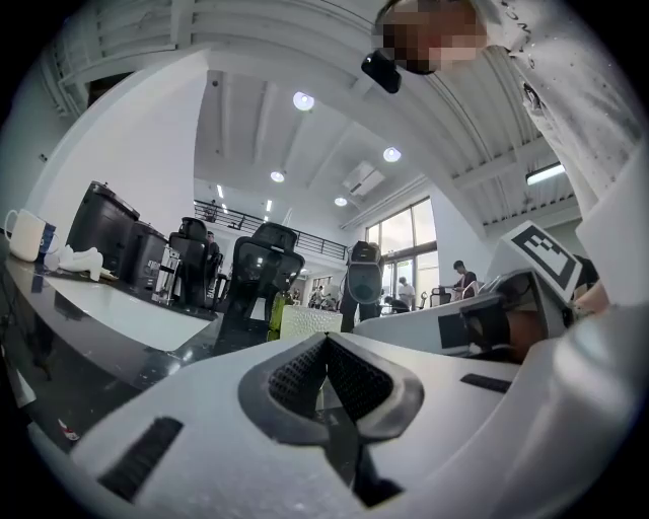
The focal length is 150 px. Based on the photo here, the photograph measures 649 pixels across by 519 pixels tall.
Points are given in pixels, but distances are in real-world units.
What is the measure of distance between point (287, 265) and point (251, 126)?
5.549 m

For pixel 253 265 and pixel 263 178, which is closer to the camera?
pixel 253 265

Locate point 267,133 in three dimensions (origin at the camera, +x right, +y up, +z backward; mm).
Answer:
(-1952, 4199, -4105)

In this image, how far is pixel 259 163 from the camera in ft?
16.662

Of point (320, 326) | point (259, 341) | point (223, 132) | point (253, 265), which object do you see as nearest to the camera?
point (320, 326)

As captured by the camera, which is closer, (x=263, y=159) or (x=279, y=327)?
(x=279, y=327)

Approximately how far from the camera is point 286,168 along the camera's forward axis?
5276 mm

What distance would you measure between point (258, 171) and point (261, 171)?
0.123 m

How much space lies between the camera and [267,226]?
100.3 cm

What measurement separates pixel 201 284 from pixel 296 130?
5252 millimetres

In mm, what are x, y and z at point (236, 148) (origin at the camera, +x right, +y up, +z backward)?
(-3212, 3988, -4385)

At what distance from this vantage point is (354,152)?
14.739 feet

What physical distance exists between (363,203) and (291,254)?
5.963 metres

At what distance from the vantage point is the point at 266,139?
4.297m

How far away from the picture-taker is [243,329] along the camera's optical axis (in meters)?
0.378

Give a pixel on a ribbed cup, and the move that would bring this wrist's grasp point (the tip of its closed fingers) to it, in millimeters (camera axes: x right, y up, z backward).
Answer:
(303,322), offset (-38, -34, -87)

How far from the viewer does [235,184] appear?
17.048ft

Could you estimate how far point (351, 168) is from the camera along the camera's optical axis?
5.050m
